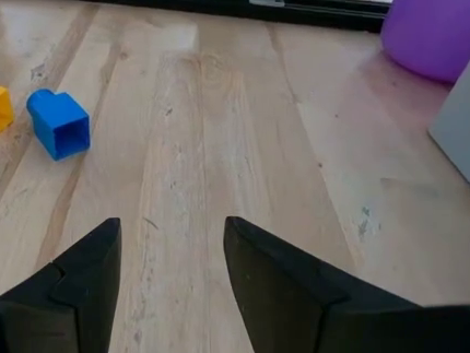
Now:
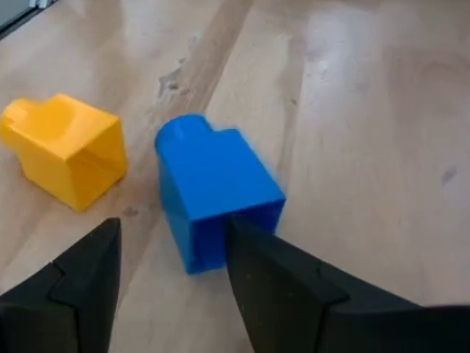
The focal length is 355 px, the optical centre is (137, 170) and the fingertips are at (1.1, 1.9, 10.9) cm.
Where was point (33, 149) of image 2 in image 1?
out of view
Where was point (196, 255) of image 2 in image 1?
[57, 150]
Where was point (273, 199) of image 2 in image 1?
[83, 116]
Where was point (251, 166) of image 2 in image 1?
[74, 106]
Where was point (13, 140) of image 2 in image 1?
out of view
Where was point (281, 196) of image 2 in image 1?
[87, 115]
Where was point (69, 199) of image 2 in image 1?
out of view
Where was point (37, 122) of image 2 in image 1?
out of view
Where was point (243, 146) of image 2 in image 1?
[69, 99]
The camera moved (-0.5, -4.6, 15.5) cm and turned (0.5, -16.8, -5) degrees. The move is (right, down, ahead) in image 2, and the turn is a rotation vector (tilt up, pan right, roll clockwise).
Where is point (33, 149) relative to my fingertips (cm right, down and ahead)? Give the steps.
In image 1: out of view, so can't triangulate
Estimated depth ≈ 14.3 cm
Right of the camera = (x − centre x) × depth / focal length = (33 − 137) × 14.3 / 355 = -4.2 cm
Down from the camera = (y − centre y) × depth / focal length = (149 − 170) × 14.3 / 355 = -0.8 cm
Offset = (right, down, depth) − fingertips = (-4.2, -0.8, 14.3) − (1.1, 1.9, 10.9) = (-5.3, -2.7, 3.4) cm
Between the fingers? no
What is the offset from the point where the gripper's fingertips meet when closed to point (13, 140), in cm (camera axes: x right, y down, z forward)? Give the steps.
In image 1: out of view, so can't triangulate
Estimated depth ≈ 15.3 cm
Right of the camera = (x − centre x) × depth / focal length = (13 − 137) × 15.3 / 355 = -5.3 cm
Down from the camera = (y − centre y) × depth / focal length = (140 − 170) × 15.3 / 355 = -1.3 cm
Offset = (right, down, depth) − fingertips = (-5.3, -1.3, 15.3) − (1.1, 1.9, 10.9) = (-6.4, -3.2, 4.4) cm
Between the fingers? no
